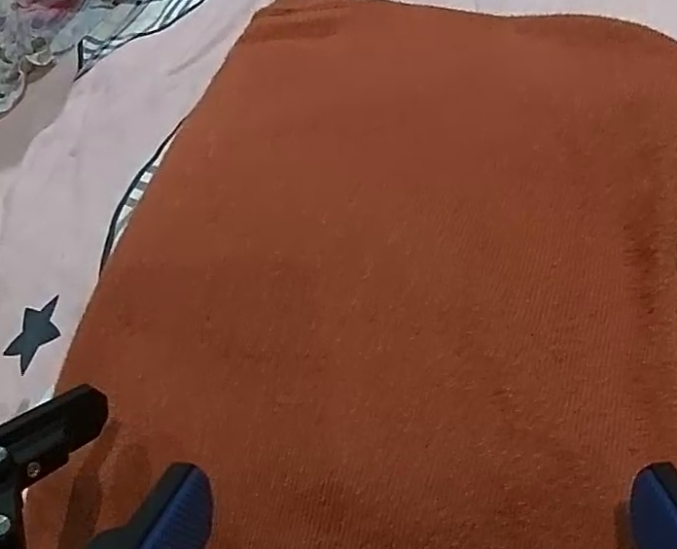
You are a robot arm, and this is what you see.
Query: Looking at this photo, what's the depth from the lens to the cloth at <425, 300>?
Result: Roughly 16.1 centimeters from the viewpoint.
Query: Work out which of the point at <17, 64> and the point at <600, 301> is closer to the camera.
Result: The point at <600, 301>.
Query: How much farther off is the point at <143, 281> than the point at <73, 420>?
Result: The point at <143, 281> is farther by 4.4 centimeters.
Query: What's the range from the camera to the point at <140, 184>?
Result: Looks like 32.7 centimeters.
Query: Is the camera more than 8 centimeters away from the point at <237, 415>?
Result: yes
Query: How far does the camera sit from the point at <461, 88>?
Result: About 19.8 centimeters.
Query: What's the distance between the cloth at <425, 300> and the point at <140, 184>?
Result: approx 22.3 centimeters
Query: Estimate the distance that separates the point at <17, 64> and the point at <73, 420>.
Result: Approximately 49.2 centimeters.
